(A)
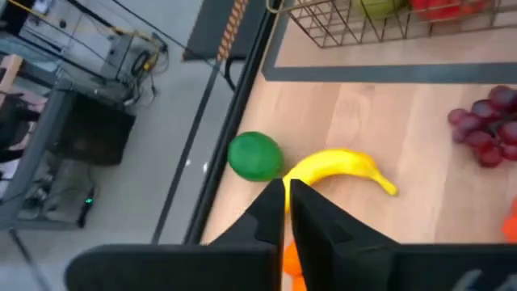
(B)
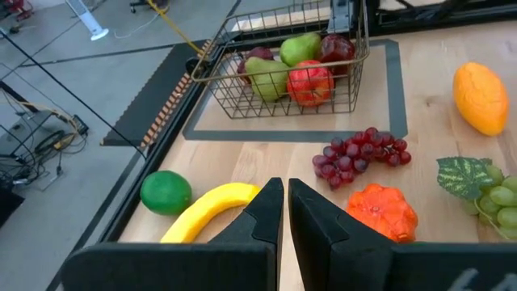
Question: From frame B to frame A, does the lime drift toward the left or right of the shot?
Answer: right

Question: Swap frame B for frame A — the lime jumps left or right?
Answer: right

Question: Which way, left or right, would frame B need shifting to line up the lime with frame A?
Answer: right

